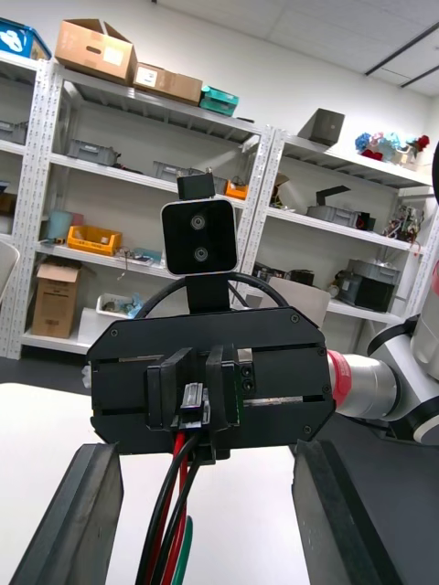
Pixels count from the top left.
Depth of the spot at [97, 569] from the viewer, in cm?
8.4 cm.
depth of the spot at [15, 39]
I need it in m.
2.103 m.
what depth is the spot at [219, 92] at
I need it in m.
2.140 m.
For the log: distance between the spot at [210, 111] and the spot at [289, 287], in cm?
121.6 cm.
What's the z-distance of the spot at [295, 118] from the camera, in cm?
281.0 cm.
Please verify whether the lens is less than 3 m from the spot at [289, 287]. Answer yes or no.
Yes.
